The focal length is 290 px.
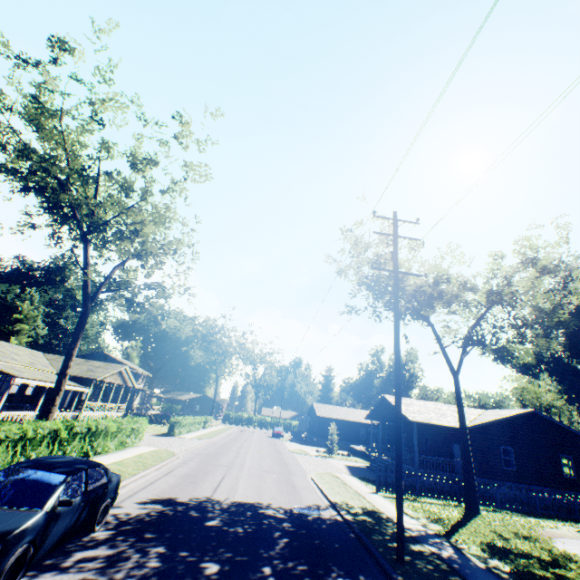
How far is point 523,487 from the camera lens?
22.5 m

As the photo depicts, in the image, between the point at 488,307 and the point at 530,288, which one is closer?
the point at 530,288

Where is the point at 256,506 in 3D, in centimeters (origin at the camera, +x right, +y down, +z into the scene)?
(-130, 848, 1138)

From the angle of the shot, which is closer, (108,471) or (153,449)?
(108,471)

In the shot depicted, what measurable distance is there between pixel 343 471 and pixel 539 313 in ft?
59.0

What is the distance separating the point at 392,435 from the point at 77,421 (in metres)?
35.8

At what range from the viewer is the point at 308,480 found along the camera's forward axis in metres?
17.9

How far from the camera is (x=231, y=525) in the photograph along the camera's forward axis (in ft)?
29.9

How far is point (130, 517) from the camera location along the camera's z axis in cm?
858

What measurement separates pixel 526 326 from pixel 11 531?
22140mm

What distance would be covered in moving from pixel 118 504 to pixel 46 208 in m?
19.5

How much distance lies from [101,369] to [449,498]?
119ft

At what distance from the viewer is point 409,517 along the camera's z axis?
12.6 meters

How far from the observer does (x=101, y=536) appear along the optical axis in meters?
7.25

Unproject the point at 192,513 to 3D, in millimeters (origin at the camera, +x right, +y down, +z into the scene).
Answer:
(-3236, 7420, 9633)

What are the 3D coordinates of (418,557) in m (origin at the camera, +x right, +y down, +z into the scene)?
(3.73, 7.80, 8.45)

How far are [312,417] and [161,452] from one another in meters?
41.4

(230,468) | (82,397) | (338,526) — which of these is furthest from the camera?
(82,397)

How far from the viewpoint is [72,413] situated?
2945cm

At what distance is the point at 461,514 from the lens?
14.8m

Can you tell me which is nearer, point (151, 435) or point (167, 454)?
point (167, 454)

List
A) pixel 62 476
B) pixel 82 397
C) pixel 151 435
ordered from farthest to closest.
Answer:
pixel 82 397 > pixel 151 435 > pixel 62 476

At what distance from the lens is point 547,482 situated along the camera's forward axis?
2269cm
